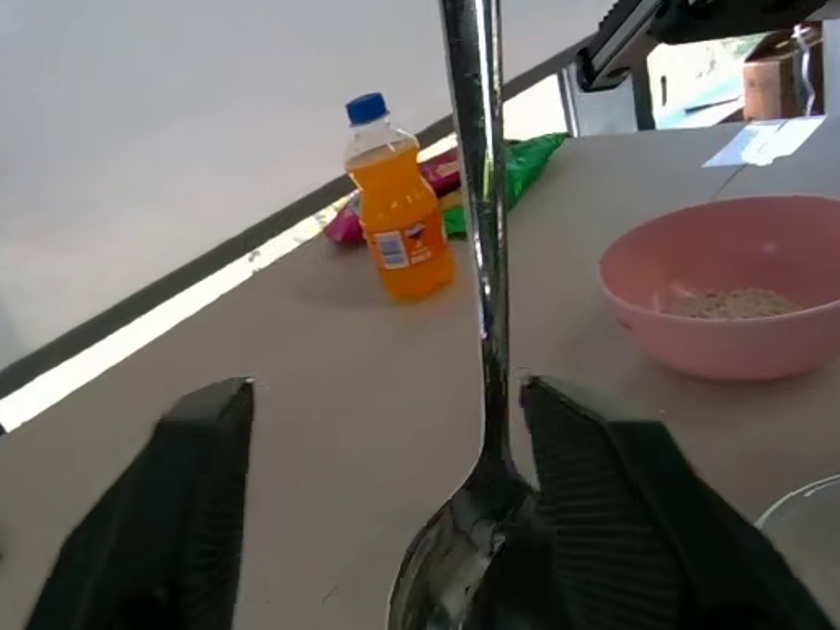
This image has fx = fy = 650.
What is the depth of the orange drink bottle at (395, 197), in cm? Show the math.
Real size ~ 15.5 cm
Endpoints: (369, 96), (422, 298)
Size in pixels = sqrt((422 - 369)**2 + (298 - 96)**2) = 209 px
Depth = focal length * real size / size in pixels = 650 * 15.5 / 209 = 48.2 cm
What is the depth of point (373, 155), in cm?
46.3
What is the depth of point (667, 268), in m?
0.37
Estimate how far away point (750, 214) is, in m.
0.35
